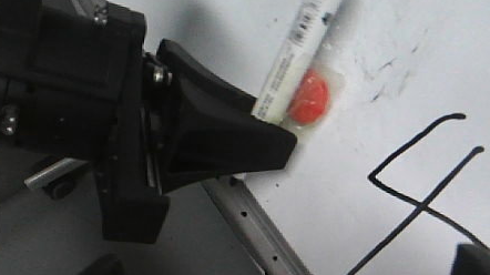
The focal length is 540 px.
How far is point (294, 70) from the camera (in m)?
0.27
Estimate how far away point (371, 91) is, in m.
0.26
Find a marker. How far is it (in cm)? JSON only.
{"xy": [319, 6], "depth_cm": 25.7}
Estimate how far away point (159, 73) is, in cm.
24.4
